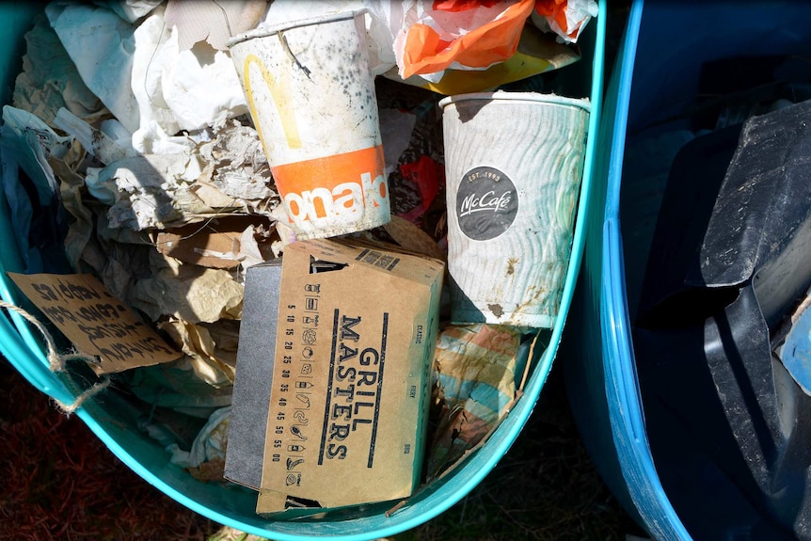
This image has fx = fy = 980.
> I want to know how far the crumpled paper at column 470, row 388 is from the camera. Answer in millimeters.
around 578 mm
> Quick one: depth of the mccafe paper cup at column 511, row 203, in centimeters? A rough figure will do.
around 53 cm
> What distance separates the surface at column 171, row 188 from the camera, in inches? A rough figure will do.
around 23 in
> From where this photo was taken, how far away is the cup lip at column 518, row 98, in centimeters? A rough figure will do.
around 52 cm
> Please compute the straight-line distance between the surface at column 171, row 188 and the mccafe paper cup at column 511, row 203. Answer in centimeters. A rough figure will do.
around 20 cm
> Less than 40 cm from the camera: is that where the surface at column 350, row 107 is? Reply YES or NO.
NO
